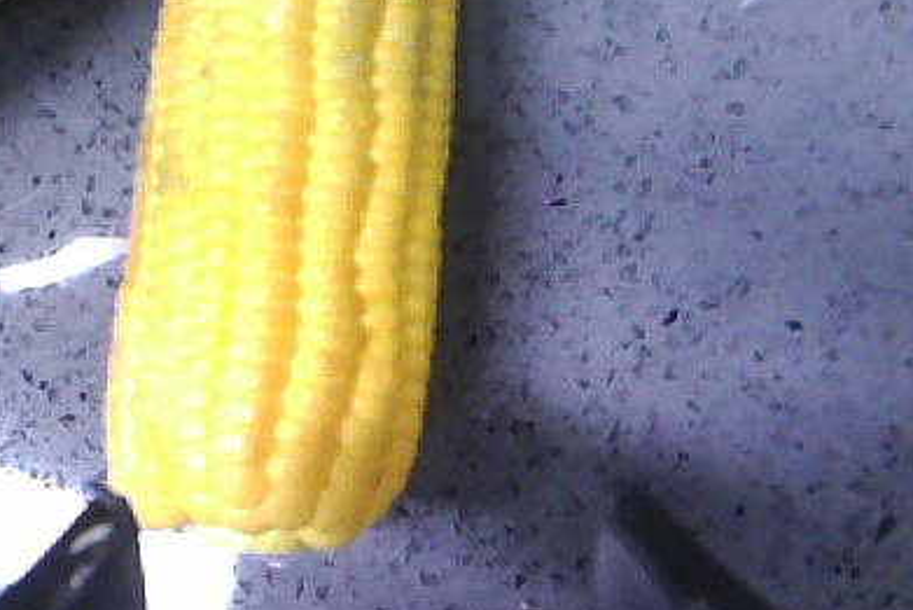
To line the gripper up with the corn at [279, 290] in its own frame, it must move 1.2 cm up.
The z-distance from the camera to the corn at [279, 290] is 15.8 cm.
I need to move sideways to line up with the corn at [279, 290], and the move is 1.2 cm left.
